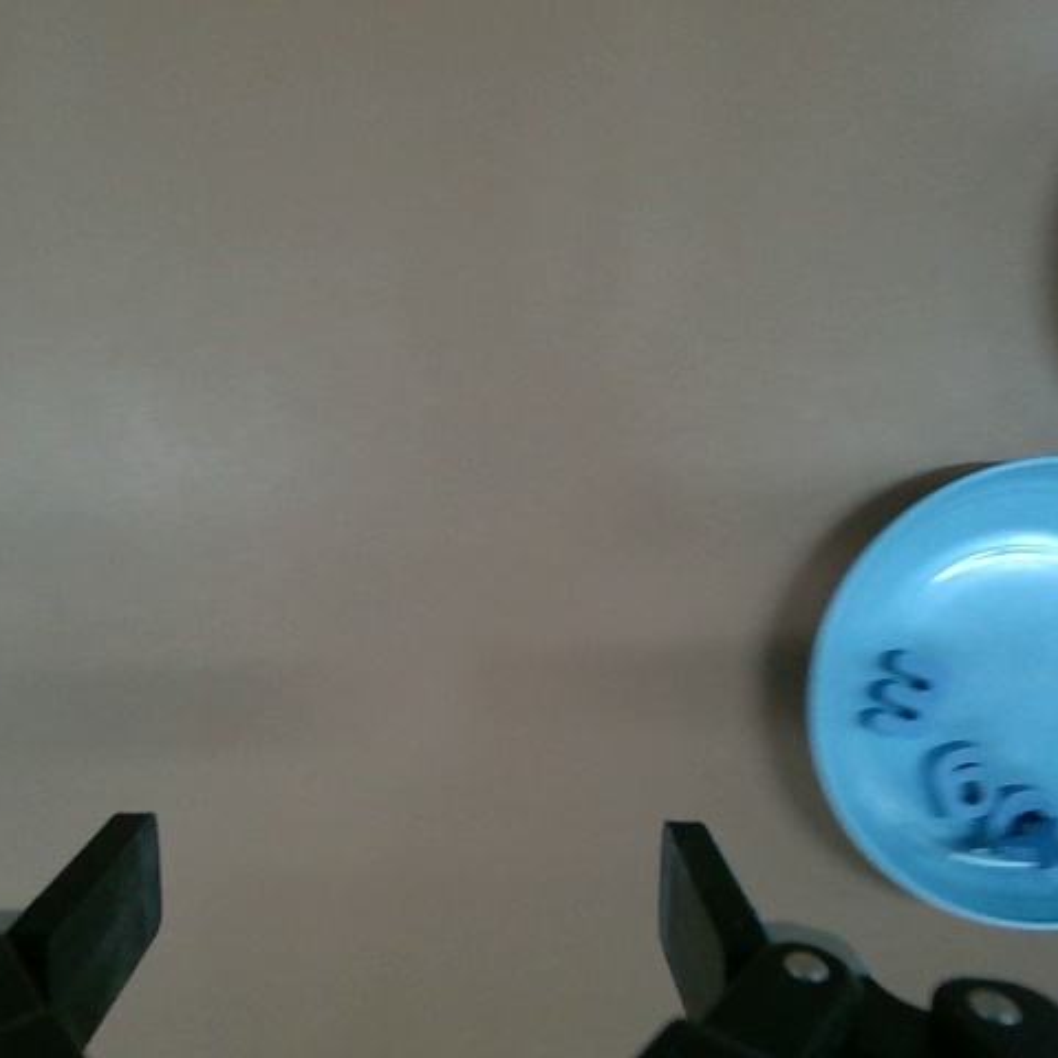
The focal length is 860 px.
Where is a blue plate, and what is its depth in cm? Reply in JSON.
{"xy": [990, 660], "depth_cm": 37.2}
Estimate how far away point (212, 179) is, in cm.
37.5
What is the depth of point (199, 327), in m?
0.379
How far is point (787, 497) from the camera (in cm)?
37.3
